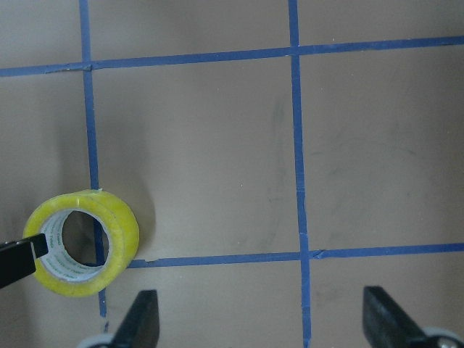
For alignment with the tape at pixel (67,277), what lateral step should the arm take? Reply in plain English. Should be 19.5 centimetres to the left.
How much does the wrist need to advance for the fingertips to be even with the tape at pixel (67,277)? Reply in plain English. 20.1 centimetres more.
